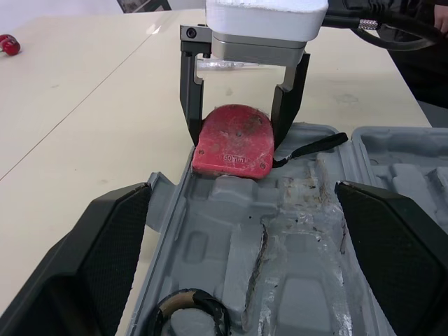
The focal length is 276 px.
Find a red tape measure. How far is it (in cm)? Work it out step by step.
Position in the image: (234, 146)
Edge pixels: (199, 136), (274, 144)
Apparent size = √((274 − 199)² + (144 − 136)²) = 75 px
Physical size ≈ 5.6 cm
Depth = focal length × physical size / apparent size = 276 × 5.6 / 75 = 20.6 cm
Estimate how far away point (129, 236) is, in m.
0.080
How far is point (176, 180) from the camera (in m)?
0.235
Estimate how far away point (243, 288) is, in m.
0.148
